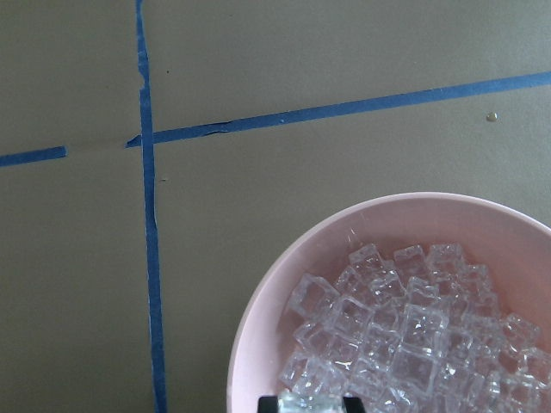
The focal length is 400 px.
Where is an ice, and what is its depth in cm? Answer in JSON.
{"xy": [312, 297], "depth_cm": 25.8}
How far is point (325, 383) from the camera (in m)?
0.243
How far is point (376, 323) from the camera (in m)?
0.250
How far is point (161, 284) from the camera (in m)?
0.313
